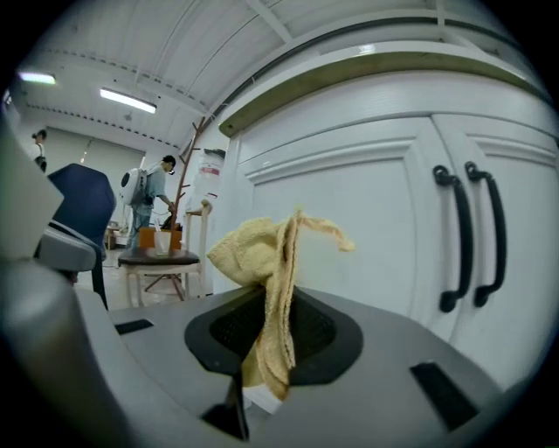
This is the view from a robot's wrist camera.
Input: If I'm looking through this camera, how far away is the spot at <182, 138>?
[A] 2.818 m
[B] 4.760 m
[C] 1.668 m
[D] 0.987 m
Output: A
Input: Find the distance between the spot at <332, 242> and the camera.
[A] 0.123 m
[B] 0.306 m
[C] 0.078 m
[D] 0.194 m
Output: A
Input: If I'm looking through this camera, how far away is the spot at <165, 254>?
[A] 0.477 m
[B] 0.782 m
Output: A
